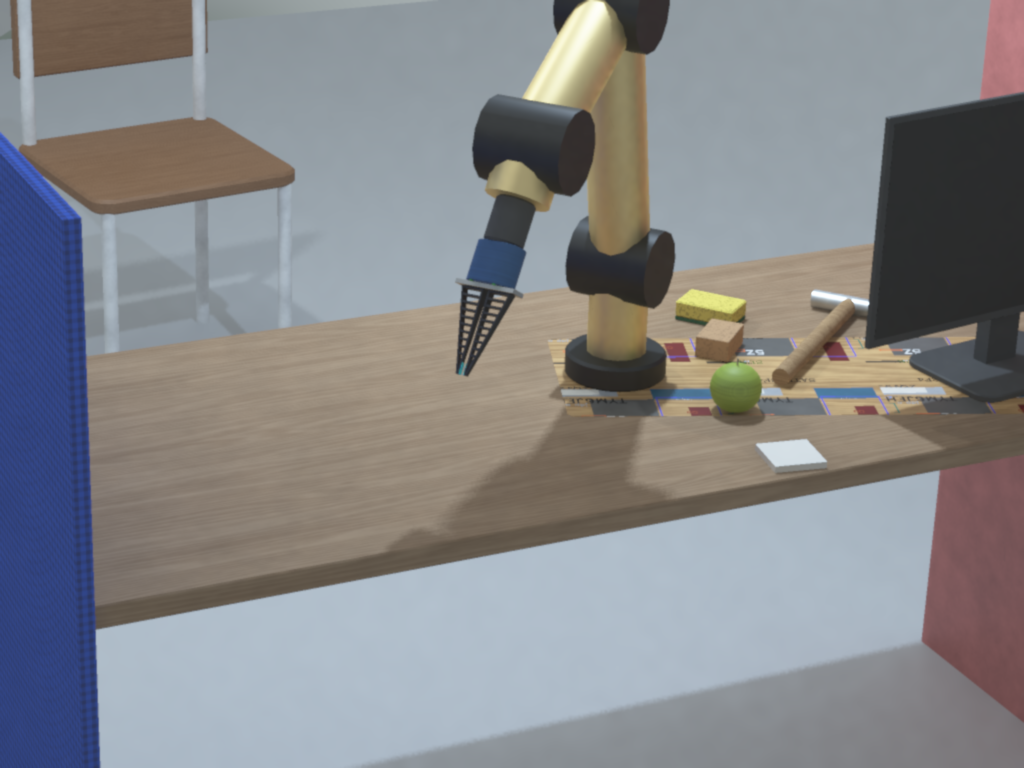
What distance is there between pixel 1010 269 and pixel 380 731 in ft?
4.124

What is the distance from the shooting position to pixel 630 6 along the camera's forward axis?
3.162 metres

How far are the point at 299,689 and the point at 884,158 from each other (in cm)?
142.9

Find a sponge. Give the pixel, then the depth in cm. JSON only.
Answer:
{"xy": [709, 308], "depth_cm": 364.9}

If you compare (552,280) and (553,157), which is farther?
(552,280)

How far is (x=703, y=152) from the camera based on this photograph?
6806 millimetres

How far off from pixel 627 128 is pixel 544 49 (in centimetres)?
443.6

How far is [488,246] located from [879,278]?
0.585 metres

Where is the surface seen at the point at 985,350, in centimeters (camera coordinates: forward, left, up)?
(353.3, -64.7, 4.6)

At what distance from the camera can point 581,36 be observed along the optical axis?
3.139 metres

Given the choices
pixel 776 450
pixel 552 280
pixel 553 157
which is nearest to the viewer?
pixel 553 157

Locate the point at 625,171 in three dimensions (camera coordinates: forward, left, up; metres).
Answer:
(3.311, -0.145, 0.272)

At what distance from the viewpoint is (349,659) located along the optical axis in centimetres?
425.8

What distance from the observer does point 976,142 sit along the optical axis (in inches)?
132.35

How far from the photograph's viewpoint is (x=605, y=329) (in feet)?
11.245

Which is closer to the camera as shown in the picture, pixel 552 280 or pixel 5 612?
pixel 5 612

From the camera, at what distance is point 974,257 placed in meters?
3.436

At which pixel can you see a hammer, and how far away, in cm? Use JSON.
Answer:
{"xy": [821, 332], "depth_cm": 358.8}

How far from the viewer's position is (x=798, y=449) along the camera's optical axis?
3262 millimetres
